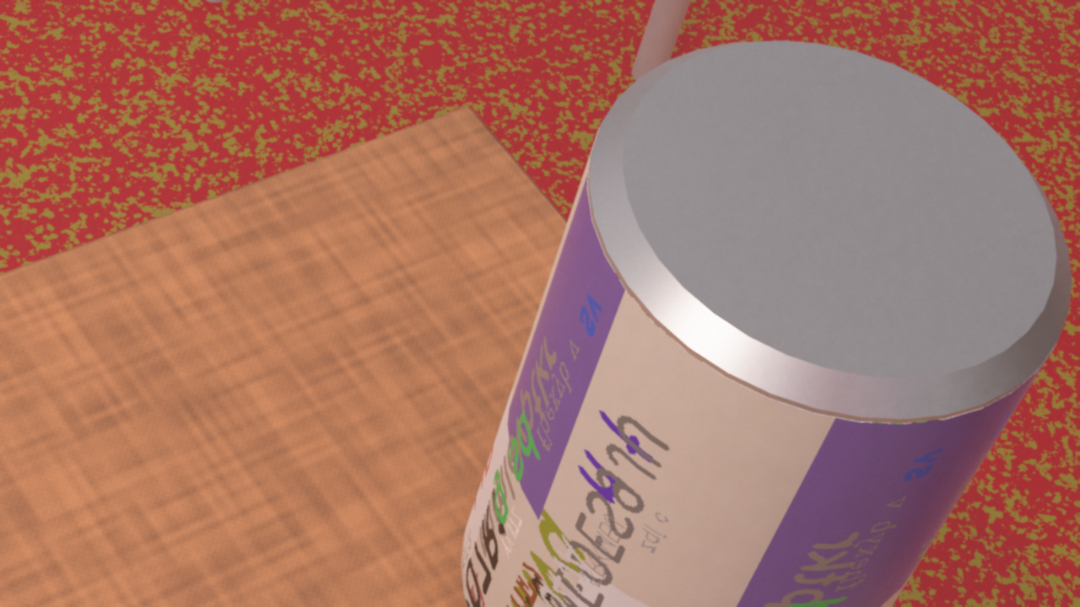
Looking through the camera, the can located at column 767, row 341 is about 29.6 centimetres away.
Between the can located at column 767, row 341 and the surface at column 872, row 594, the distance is 6.4 centimetres.
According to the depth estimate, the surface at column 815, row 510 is 31.3 centimetres from the camera.
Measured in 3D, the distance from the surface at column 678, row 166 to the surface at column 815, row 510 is 5.4 centimetres.
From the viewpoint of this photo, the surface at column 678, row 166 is 31.4 centimetres away.
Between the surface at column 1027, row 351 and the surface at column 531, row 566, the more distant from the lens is the surface at column 531, row 566.
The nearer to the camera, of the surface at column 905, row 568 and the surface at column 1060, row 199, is the surface at column 905, row 568.
